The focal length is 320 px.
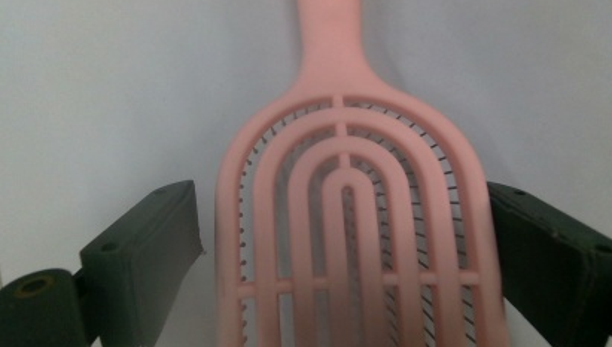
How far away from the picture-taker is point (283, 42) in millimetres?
133

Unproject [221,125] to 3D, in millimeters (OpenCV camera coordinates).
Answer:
(-35, -20, 133)

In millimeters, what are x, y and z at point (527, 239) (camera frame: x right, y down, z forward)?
(47, 14, 68)

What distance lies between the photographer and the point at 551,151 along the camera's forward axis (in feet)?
0.38

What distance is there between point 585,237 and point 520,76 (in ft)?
0.26

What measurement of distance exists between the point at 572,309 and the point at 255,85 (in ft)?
0.39

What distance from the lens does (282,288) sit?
0.244 ft

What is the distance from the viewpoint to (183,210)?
87mm

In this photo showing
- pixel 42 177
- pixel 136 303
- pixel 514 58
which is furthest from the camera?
pixel 42 177

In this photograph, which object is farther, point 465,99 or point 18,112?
point 18,112

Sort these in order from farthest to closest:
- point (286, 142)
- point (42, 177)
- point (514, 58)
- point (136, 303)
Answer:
point (42, 177) > point (514, 58) > point (286, 142) > point (136, 303)

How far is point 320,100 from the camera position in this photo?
0.09 m

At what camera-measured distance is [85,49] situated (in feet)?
0.48

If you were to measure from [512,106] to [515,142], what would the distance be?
1.3 centimetres

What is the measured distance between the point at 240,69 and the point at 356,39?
61 millimetres

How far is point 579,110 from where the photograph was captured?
0.12 metres

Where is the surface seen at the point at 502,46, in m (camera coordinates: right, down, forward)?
(0.074, -0.047, 0.121)

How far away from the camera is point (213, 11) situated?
0.457ft

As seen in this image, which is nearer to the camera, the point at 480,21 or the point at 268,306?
the point at 268,306

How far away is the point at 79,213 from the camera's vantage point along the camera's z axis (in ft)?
0.45

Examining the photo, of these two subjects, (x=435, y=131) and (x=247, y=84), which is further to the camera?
(x=247, y=84)

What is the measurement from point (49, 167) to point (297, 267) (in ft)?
0.43

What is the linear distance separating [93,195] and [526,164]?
0.17 metres
